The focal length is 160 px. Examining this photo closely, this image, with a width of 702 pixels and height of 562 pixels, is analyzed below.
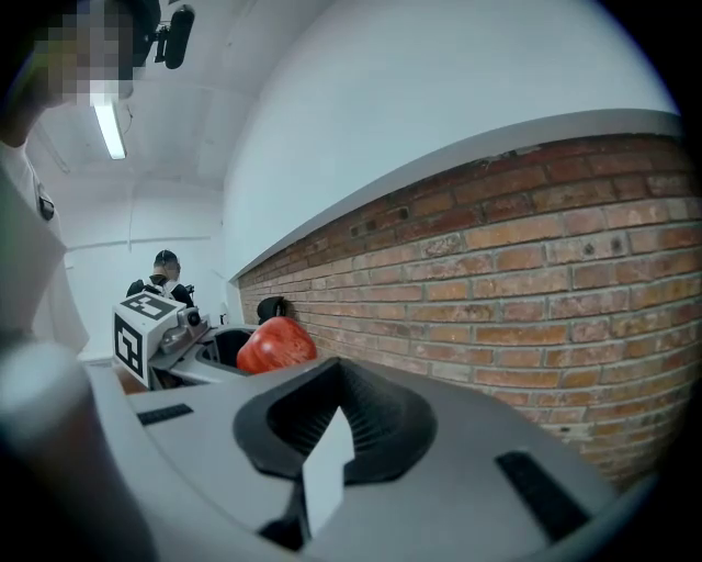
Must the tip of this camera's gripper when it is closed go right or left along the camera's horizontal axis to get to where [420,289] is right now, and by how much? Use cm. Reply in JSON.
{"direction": "right", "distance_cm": 20.5}

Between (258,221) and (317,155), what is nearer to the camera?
(317,155)

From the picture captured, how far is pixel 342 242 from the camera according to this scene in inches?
24.23

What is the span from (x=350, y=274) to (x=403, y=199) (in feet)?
1.024

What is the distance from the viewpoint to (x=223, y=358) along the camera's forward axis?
0.168 metres

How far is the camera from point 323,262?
0.708 m

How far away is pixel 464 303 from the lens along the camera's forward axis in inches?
13.97

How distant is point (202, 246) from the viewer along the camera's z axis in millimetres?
1814

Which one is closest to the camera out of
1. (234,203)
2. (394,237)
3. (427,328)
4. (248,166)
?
(427,328)

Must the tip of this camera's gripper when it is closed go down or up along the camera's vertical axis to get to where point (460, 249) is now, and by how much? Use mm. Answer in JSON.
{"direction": "up", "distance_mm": 124}

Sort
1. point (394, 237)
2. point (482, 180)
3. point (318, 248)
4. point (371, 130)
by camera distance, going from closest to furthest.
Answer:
1. point (482, 180)
2. point (371, 130)
3. point (394, 237)
4. point (318, 248)

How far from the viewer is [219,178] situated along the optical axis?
1.906 meters

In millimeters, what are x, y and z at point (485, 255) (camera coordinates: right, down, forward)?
(311, -55, 312)

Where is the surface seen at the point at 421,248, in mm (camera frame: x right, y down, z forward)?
(196, -82, 418)

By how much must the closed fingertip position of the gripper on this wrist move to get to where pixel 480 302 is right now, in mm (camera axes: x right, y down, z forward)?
(318, 1, 221)

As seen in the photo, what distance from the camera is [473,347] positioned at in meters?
0.340

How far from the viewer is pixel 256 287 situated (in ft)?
4.664

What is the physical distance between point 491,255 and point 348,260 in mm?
444

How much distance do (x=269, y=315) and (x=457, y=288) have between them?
0.897 meters

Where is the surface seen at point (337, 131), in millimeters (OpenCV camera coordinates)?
(-33, -433, 388)

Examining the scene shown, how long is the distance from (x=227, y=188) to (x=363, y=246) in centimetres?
222.7

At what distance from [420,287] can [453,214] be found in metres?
0.205

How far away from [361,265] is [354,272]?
42mm

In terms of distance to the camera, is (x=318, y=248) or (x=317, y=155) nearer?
(x=317, y=155)

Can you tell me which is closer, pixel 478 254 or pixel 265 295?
pixel 478 254

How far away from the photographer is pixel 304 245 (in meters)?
0.793

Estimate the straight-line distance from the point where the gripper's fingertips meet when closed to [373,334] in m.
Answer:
0.481
